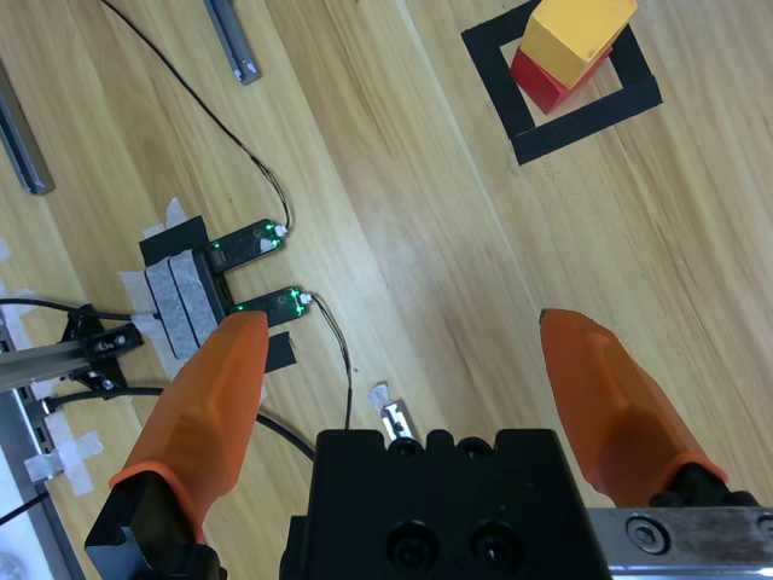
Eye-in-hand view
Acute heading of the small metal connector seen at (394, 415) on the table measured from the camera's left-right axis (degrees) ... 60 degrees
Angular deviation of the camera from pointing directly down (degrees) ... 7 degrees
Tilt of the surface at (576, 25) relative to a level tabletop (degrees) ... 0 degrees
